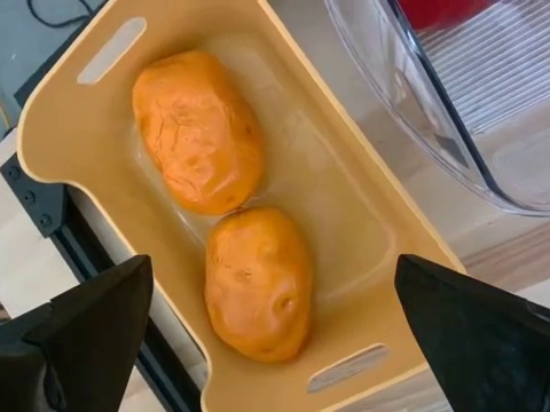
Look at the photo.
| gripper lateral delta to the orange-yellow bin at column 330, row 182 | 4.4 centimetres to the right. |
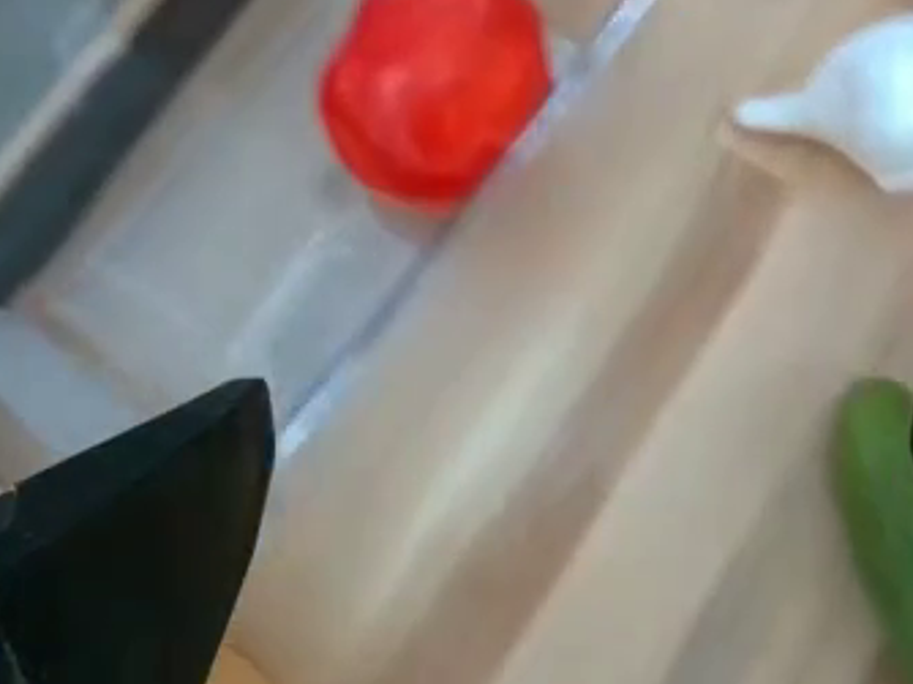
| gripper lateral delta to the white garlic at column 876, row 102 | 10.3 centimetres to the right. |
